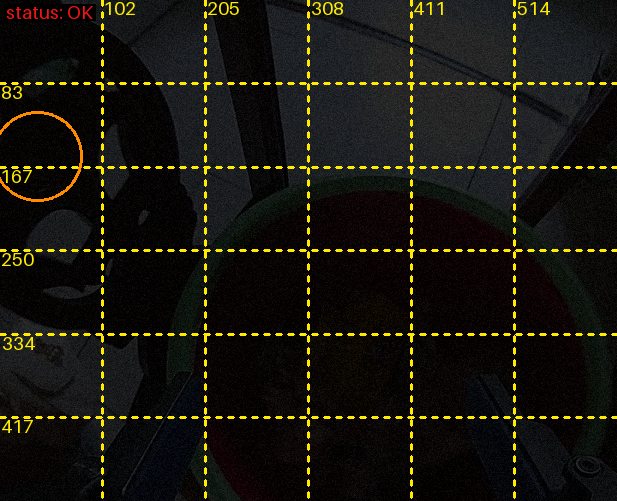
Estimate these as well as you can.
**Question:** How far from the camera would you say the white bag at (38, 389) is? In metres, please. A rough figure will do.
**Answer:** 0.25

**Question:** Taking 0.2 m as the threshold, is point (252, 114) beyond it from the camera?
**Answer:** yes

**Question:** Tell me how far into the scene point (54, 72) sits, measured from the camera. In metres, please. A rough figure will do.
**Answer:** 0.19

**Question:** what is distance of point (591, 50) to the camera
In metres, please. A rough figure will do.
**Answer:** 1.42

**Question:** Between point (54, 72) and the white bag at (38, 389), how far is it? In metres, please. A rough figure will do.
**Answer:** 0.20

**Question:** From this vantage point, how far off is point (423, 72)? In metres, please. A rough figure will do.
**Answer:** 1.25

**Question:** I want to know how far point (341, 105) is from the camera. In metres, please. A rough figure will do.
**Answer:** 1.17

